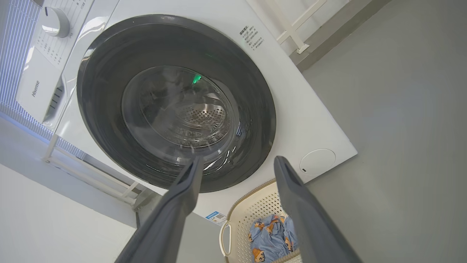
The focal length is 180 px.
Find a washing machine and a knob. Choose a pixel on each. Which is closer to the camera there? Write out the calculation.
Washing machine: pixel (164, 82), depth ≈ 44.3 cm
Knob: pixel (56, 25), depth ≈ 33.3 cm
Depths: 33.3 < 44.3
Closer: knob
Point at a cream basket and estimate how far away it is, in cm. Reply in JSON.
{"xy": [258, 205], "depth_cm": 60.9}
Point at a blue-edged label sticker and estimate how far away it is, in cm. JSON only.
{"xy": [216, 216], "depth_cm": 69.8}
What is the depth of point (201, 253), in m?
0.762
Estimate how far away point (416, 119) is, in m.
0.481
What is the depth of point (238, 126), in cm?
47.3
